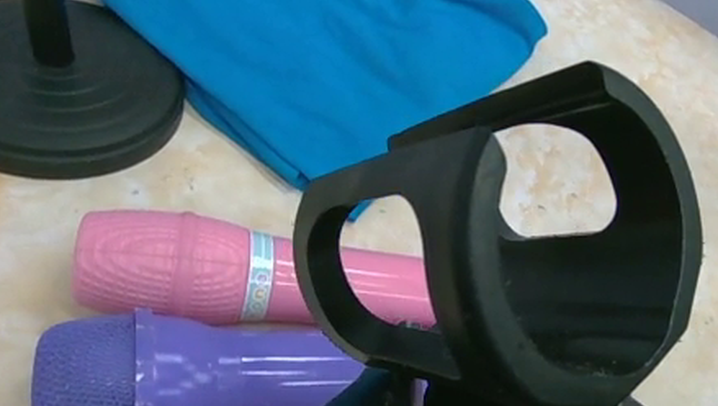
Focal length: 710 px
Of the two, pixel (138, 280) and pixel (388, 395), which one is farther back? Pixel (138, 280).
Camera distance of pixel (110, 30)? 385 millimetres.
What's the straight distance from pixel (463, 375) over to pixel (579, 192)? 364 millimetres.
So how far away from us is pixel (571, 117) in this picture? 90 millimetres.
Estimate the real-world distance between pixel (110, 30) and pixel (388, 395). 329 millimetres.
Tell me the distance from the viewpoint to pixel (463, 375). 83 millimetres.
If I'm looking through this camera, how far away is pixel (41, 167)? 336 millimetres.
